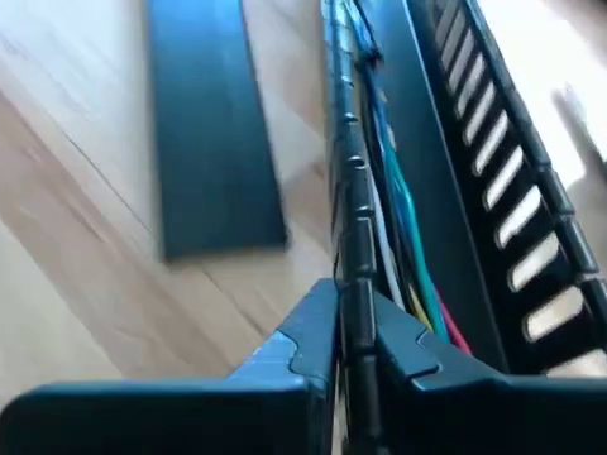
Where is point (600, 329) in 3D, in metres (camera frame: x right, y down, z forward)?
(0.079, 0.027, 0.107)

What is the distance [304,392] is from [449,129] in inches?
6.73

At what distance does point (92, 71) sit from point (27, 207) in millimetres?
73

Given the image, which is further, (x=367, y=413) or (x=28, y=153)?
(x=28, y=153)

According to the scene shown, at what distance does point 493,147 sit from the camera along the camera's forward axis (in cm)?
15.3

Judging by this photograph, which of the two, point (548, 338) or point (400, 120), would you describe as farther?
point (400, 120)

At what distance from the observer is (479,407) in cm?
4.0

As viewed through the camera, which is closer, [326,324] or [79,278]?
[326,324]

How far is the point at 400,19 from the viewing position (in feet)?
0.708

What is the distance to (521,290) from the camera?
0.137 metres

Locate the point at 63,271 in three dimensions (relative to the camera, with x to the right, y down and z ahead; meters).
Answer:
(-0.087, 0.016, 0.147)

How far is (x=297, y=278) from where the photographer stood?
0.163 m

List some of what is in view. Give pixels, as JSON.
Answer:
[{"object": "cables", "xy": [398, 215]}]

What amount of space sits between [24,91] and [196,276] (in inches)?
4.50

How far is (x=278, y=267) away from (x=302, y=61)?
0.117m

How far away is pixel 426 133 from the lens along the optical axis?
18.3 cm

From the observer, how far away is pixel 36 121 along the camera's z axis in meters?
0.172

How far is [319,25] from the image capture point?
231mm
